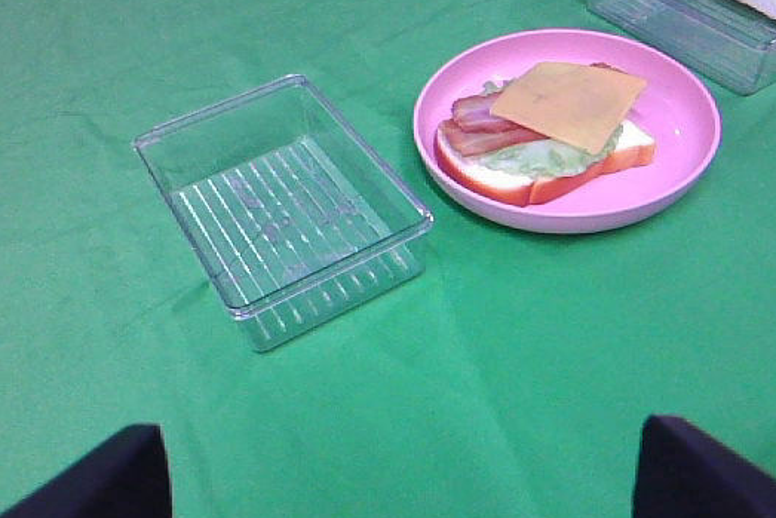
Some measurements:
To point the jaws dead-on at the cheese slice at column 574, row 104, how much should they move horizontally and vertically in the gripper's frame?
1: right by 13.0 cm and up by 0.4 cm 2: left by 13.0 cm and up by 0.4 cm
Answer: 1
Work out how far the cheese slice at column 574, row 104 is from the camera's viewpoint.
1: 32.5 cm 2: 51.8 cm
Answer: 2
